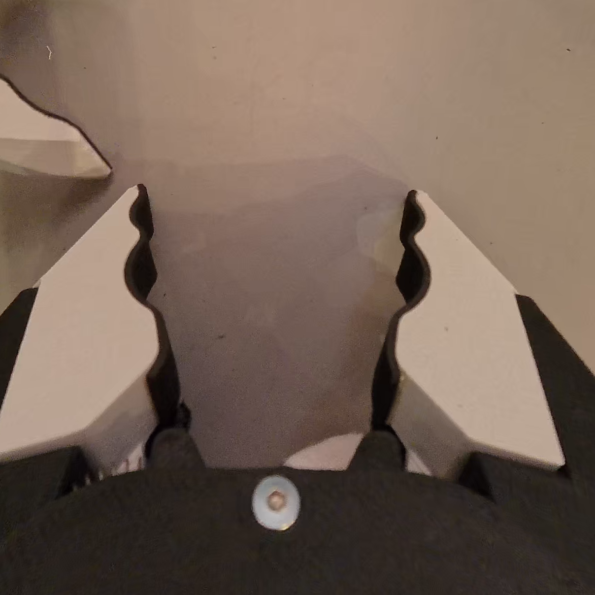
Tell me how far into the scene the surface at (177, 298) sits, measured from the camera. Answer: roughly 0.143 metres
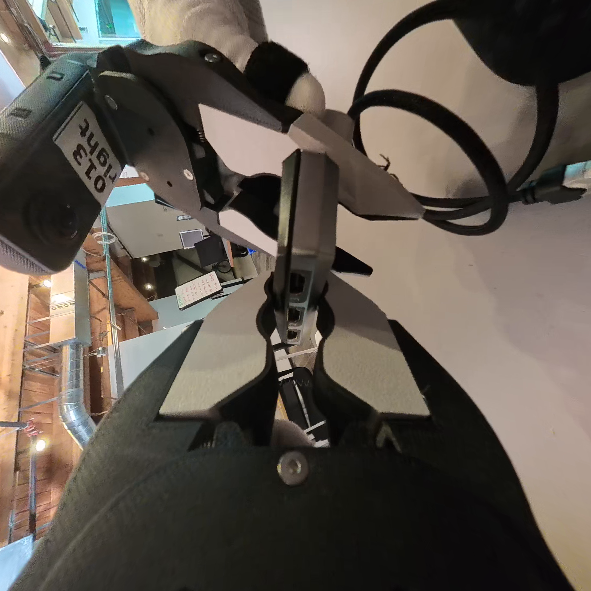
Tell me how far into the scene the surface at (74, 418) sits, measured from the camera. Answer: roughly 2.644 metres
